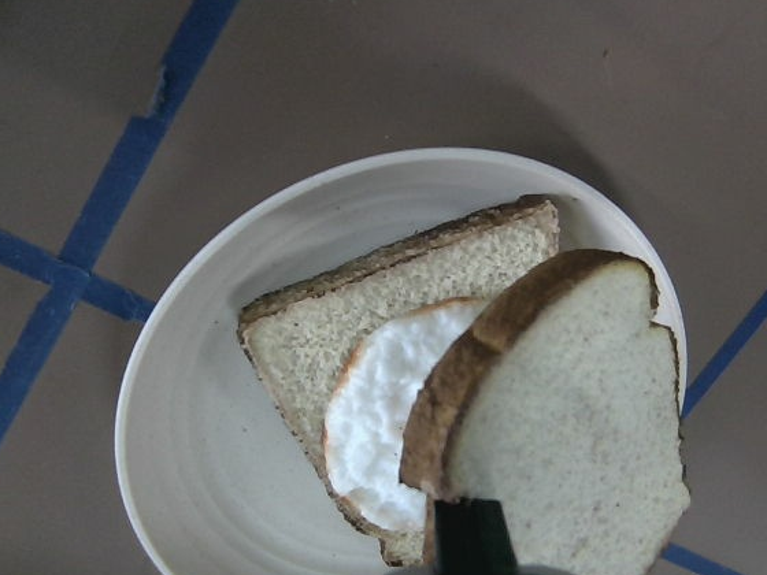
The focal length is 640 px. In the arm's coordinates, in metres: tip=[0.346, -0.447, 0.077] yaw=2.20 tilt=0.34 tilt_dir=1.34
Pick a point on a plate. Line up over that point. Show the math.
Plate: pixel (232, 514)
Going straight down, the gripper lands at: (416, 426)
Gap right in the image ≈ -0.065 m
Gap up in the image ≈ -0.038 m
Image right, in the arm's axes = (cos(yaw), sin(yaw)) = (cos(2.20), sin(2.20)) = (-0.589, 0.808)
Image up, in the arm's axes = (-sin(yaw), cos(yaw)) = (-0.808, -0.589)
Move = gap right · image right + gap up · image up = -0.065 · (-0.589, 0.808) + (-0.038) · (-0.808, -0.589) = (0.069, -0.030) m
Target = tip + move = (0.346, -0.447) + (0.069, -0.030) = (0.415, -0.477) m
Distance to move = √(0.069² + (-0.030)²) = 0.075 m
Lined up already (within 0.02 m)? 0.075 ≥ 0.02, so no
